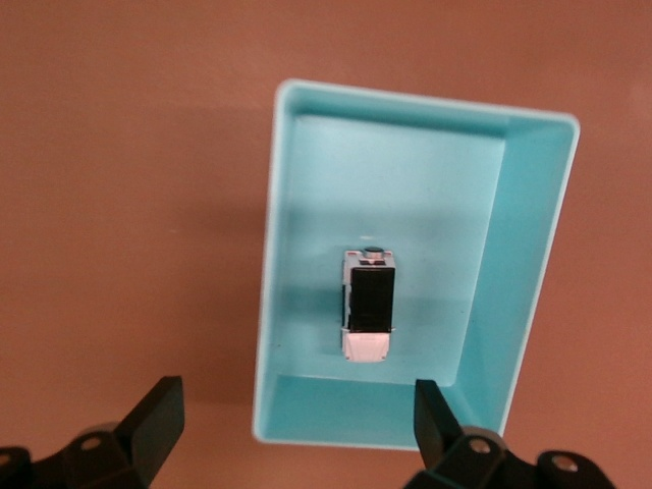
Please report the distance between the lens and pixel (273,323). Give it in meters.
About 0.397m.

Find how much deeper pixel (611,173) is than pixel (523,246) in this image. Give it in meters.
About 0.059m.

Depth reading at pixel (374,264), in meters?
About 0.389m.

Between pixel (273,323) and pixel (611,173), how far is it, in meters?
About 0.395m.

Tell me which of pixel (470,455) and pixel (225,144) sits nearer to the lens.
Pixel (470,455).

Quick one: depth of pixel (36,116), in meters?
About 0.381m.

